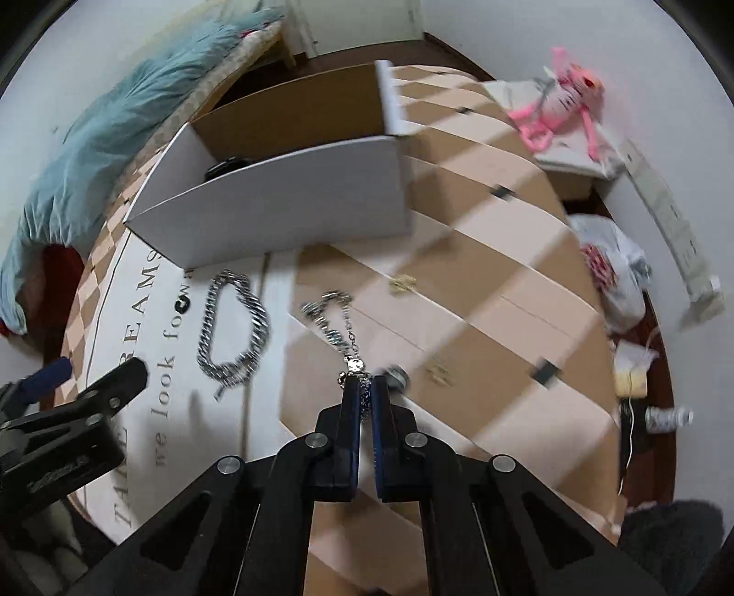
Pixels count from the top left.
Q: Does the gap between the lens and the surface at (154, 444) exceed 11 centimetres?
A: yes
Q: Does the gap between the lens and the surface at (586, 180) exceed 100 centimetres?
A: no
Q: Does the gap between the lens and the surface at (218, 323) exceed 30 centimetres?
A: no
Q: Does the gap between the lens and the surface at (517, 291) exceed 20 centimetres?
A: no
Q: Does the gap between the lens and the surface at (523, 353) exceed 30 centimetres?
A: no
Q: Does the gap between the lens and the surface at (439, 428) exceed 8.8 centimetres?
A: yes
